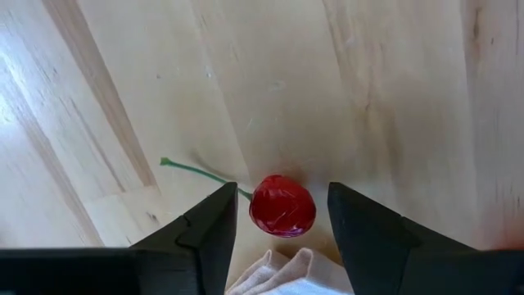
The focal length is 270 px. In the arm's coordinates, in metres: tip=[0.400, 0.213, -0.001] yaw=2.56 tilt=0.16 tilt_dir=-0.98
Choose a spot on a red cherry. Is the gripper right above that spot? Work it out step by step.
Red cherry: pixel (282, 206)
Where the gripper would land: (288, 197)
Gap right in the image: about -0.003 m
Gap up in the image: about -0.002 m
Image right, in the arm's axes = (cos(yaw), sin(yaw)) = (cos(2.56), sin(2.56)) = (-0.836, 0.549)
Image up, in the arm's axes = (-sin(yaw), cos(yaw)) = (-0.549, -0.836)
Move = gap right * image right + gap up * image up = -0.003 * (-0.836, 0.549) + (-0.002) * (-0.549, -0.836) = (0.004, 0.000) m
Goal = tip + move = (0.400, 0.213) + (0.004, 0.000) = (0.404, 0.213) m
Length of the move = sqrt(0.004^2 + 0.000^2) = 0.004 m
Lined up (within 0.02 m)? 0.004 < 0.02, so yes
